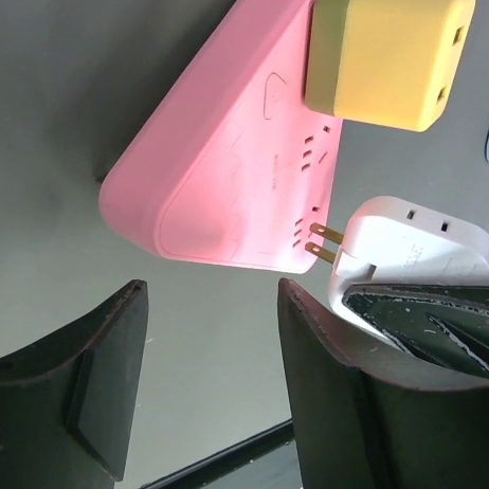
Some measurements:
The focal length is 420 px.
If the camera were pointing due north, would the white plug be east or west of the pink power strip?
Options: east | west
east
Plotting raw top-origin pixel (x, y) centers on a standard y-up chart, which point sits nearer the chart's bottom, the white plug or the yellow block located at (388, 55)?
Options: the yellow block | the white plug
the yellow block
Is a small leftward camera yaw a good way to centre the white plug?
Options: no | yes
no
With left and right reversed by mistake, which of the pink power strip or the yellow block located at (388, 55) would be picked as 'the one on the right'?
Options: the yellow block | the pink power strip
the pink power strip
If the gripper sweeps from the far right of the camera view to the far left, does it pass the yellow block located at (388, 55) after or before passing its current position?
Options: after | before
before
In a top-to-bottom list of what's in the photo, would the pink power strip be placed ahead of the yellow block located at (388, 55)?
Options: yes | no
no
